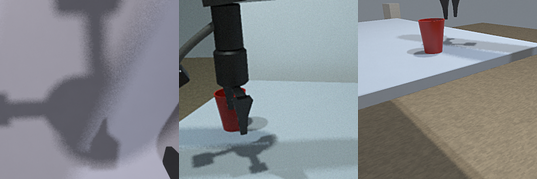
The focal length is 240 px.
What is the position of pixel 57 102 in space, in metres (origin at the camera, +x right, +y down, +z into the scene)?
(-0.027, 0.011, 0.195)

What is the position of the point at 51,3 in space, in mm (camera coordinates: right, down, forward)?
(-26, -58, 159)

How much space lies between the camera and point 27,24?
162 mm

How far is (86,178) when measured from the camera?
24.1 cm

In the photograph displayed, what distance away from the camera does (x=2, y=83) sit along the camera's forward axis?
17.9 centimetres

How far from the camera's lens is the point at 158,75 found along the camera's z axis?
7.89 inches

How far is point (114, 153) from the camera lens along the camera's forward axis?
23.2cm

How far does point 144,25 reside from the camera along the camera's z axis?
7.04 inches

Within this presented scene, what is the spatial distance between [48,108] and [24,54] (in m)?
0.050

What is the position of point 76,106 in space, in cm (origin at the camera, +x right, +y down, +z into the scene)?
(-1.1, 1.4, 20.0)

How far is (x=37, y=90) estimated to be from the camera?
7.36 inches

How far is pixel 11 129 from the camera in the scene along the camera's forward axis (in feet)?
0.653

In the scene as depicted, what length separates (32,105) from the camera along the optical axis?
19.2cm
